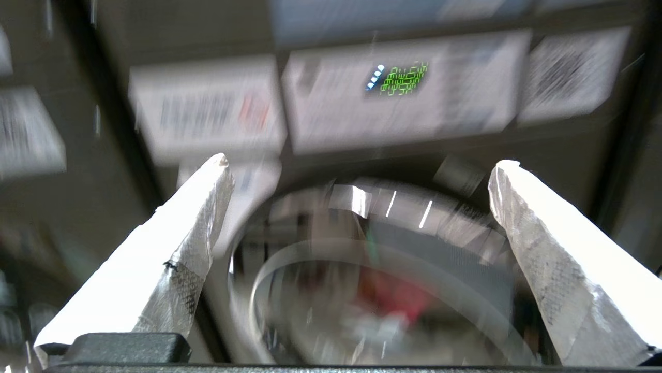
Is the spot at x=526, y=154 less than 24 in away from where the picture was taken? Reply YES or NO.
YES
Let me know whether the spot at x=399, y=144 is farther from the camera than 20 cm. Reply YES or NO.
YES
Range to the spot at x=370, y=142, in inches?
Close to 16.2 in.
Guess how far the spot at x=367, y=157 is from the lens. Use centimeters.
About 42.5 cm from the camera.
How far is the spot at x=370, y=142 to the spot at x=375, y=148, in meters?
It's about 0.012 m.
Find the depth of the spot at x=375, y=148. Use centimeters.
Maybe 41.8 cm.
